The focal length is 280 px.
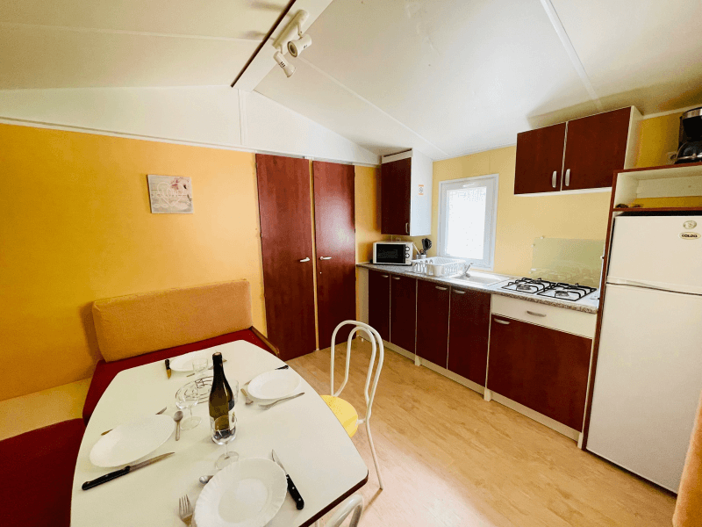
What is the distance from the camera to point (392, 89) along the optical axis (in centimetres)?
209

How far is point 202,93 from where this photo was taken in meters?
2.28

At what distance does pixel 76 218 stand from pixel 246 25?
5.68 feet

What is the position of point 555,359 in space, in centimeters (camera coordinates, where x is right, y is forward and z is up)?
(139, 187, -65)

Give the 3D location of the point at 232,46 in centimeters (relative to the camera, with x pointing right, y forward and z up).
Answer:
(-76, 177, 138)

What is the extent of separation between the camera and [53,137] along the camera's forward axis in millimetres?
1832

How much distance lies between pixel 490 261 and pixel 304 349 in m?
2.24

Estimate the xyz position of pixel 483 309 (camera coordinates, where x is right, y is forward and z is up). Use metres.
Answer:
(1.07, 2.22, -0.37)

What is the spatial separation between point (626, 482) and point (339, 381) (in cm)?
198

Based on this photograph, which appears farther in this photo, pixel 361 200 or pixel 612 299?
pixel 361 200

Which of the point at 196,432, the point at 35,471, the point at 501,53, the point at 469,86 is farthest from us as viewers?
the point at 469,86

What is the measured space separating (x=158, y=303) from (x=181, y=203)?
833mm

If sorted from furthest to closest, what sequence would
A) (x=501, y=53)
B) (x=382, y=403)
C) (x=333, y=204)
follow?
(x=333, y=204) → (x=382, y=403) → (x=501, y=53)

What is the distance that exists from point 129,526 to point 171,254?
6.59ft

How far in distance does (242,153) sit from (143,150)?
2.45 feet

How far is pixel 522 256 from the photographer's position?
255 centimetres

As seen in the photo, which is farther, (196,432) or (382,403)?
(382,403)

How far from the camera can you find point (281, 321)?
2.97 m

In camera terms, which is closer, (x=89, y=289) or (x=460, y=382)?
(x=89, y=289)

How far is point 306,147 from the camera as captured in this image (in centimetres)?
287

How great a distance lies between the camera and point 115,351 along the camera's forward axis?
2.02m

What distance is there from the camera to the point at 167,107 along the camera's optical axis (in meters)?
2.16

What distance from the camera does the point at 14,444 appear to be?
133 cm
